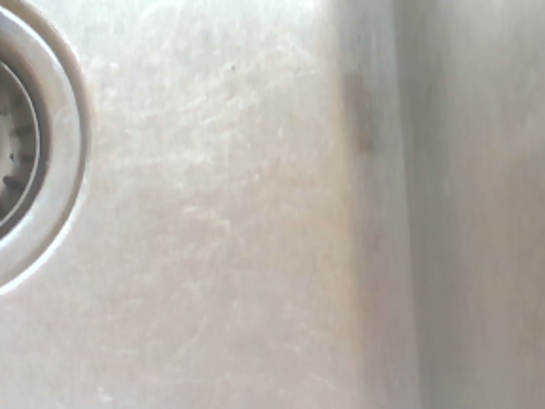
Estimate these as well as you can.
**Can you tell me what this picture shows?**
It is a close view of a scuffed metal sink basin, with part of a round drain at the left edge and a sink wall on the right.

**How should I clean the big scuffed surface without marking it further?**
Wipe gently with a soft cloth

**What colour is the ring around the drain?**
Silvery grey

**camera to the point at 328,294 distance pls**
around 41.5 centimeters

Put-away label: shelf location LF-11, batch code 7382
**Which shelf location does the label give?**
LF-11

